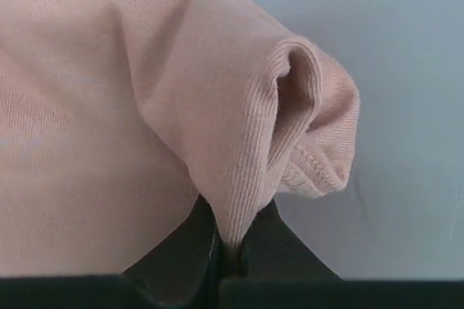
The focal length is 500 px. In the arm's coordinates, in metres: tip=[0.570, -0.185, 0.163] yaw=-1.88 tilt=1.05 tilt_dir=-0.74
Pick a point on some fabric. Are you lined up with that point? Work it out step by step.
Fabric: pixel (42, 124)
Spot straight below the gripper: (240, 187)
Gap right in the image ≈ -0.042 m
Gap up in the image ≈ 0.020 m
Image right, in the arm's axes = (cos(yaw), sin(yaw)) = (cos(-1.88), sin(-1.88)) = (-0.304, -0.953)
Image up, in the arm's axes = (-sin(yaw), cos(yaw)) = (0.953, -0.304)
Move = gap right × image right + gap up × image up = -0.042 × (-0.304, -0.953) + 0.020 × (0.953, -0.304) = (0.032, 0.034) m
New position = tip + move = (0.570, -0.185) + (0.032, 0.034) = (0.602, -0.151) m
Distance to move = √(0.032² + 0.034²) = 0.047 m
Lined up (within 0.02 m)? 0.047 ≥ 0.02, so no
